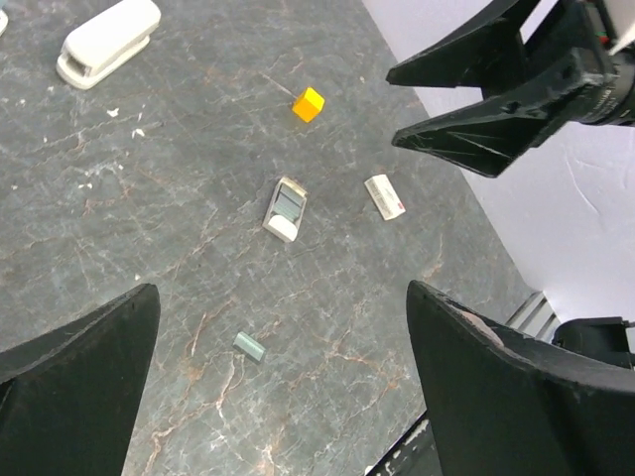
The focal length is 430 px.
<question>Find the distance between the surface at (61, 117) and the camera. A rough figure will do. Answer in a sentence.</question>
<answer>The surface at (61, 117) sits about 0.30 m away.</answer>
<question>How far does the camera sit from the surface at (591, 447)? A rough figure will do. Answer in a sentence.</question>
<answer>The surface at (591, 447) sits about 0.06 m away.</answer>
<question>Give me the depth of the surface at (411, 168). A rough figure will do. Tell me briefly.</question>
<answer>0.65 m or so.</answer>
